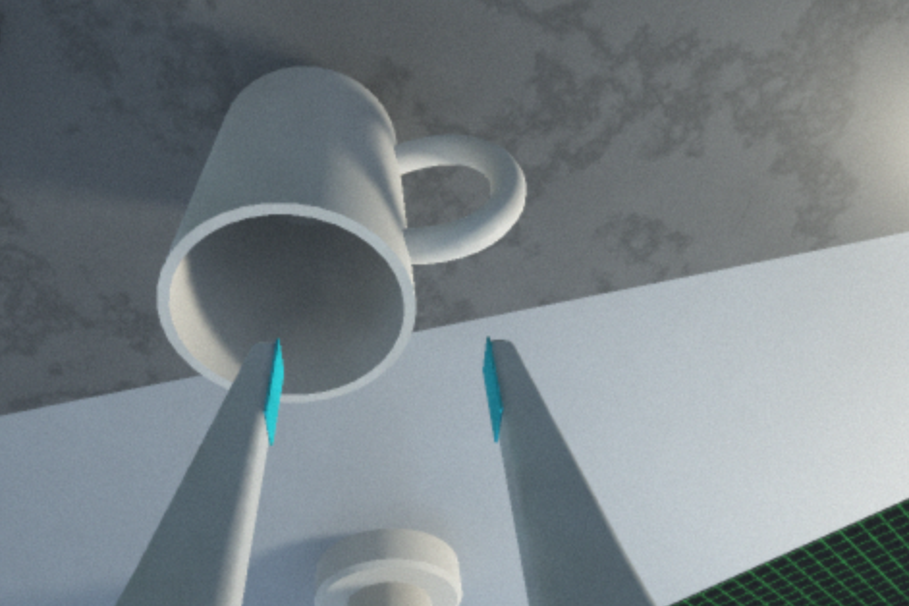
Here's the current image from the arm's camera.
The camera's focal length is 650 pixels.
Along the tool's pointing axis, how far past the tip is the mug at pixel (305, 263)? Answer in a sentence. The remaining forward travel before the fingers are even with the mug at pixel (305, 263) is 84 mm.
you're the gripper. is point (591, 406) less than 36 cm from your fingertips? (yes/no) yes
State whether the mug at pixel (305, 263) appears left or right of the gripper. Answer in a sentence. To line up with the mug at pixel (305, 263), the gripper must shift left.
